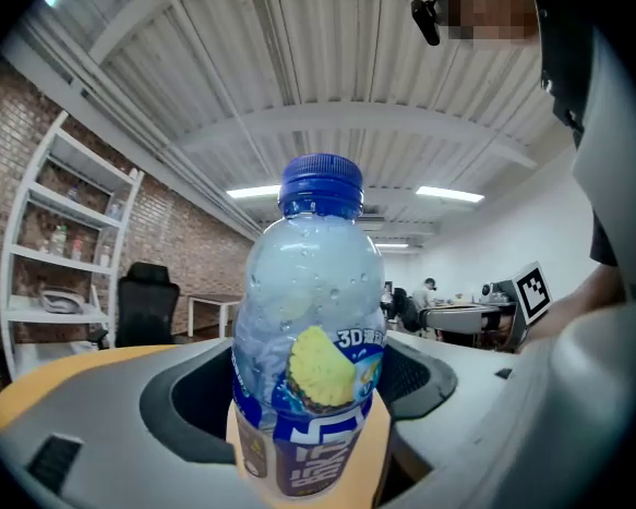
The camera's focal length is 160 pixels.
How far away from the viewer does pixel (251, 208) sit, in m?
3.918

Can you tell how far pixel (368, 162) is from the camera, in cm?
230.1

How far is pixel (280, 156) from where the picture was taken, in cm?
220.8

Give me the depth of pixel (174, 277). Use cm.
203.0

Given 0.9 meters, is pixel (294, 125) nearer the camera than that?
no

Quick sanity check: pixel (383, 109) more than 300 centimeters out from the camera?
no

